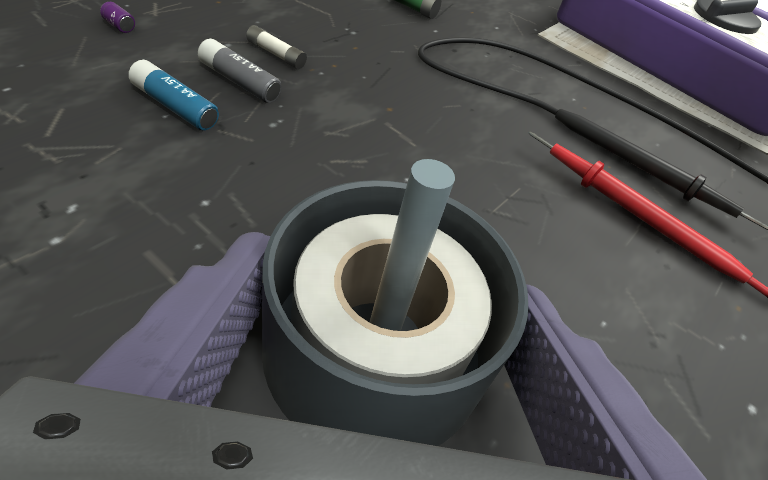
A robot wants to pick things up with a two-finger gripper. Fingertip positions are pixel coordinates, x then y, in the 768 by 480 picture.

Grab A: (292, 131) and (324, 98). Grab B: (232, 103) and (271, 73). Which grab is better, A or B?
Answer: B

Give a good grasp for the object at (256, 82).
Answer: [[195, 51], [278, 107]]

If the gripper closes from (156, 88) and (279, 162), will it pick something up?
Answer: No

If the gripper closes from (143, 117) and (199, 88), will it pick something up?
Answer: Yes

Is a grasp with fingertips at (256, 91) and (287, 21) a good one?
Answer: No

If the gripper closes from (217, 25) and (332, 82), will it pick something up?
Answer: Yes

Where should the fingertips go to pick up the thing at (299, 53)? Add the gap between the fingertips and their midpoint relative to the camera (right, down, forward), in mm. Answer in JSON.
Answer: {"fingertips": [[257, 62], [291, 43]], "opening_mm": 31, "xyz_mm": [-63, -109, 310]}

